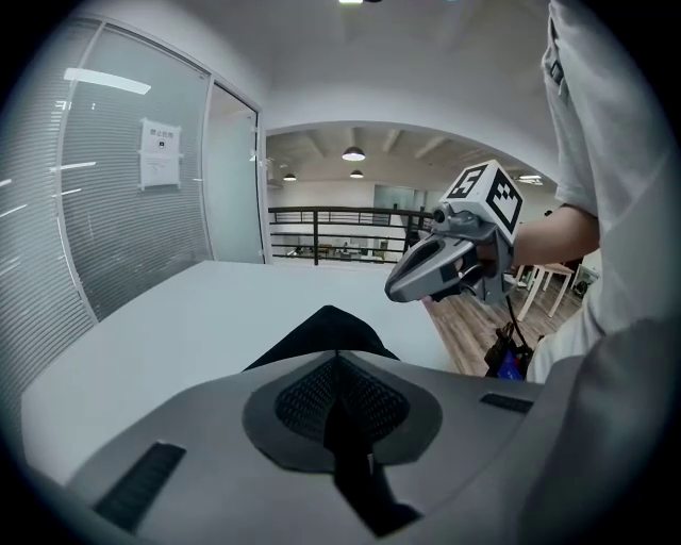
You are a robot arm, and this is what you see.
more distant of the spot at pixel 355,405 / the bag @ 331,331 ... the bag @ 331,331
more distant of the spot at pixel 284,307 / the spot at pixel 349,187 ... the spot at pixel 349,187
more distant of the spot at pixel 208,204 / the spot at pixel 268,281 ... the spot at pixel 208,204
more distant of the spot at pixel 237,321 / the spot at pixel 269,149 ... the spot at pixel 269,149
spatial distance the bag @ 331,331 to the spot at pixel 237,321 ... 27.8 centimeters
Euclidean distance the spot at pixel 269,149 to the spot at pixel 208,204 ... 458.8 centimeters
